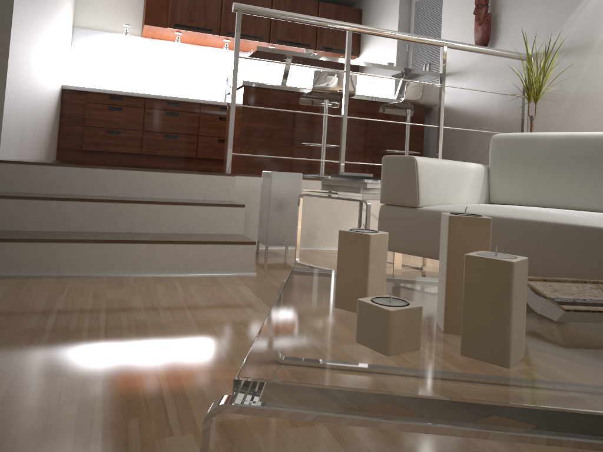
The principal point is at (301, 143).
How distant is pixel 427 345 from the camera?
736 mm

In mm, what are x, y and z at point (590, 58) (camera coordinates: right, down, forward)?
(1938, -569, 3453)

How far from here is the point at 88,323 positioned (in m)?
1.52

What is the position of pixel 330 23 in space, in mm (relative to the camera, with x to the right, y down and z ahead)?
(187, -784, 3374)

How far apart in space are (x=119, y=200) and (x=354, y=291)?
1.80 metres

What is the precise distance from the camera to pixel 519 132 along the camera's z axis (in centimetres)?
401

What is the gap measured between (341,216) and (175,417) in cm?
242

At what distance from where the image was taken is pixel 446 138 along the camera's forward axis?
4.88m

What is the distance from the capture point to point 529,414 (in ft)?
1.81

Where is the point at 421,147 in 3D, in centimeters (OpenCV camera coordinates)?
(119, 4, 508)

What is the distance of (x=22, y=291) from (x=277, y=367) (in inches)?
62.0

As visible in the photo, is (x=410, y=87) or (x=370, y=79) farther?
(x=370, y=79)

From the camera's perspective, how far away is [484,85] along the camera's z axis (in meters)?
4.43

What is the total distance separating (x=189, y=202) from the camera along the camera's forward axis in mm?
2529

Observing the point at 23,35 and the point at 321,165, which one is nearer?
the point at 23,35

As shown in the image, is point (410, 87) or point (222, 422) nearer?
point (222, 422)

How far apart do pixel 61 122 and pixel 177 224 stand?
3649mm

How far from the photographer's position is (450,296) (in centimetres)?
80

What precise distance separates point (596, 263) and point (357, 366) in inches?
48.5

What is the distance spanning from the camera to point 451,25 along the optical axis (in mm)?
4934

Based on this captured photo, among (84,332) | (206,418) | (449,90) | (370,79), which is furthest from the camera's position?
(370,79)

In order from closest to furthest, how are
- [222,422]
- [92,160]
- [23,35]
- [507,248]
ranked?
[222,422], [507,248], [23,35], [92,160]

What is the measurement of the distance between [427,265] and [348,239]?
2185 mm
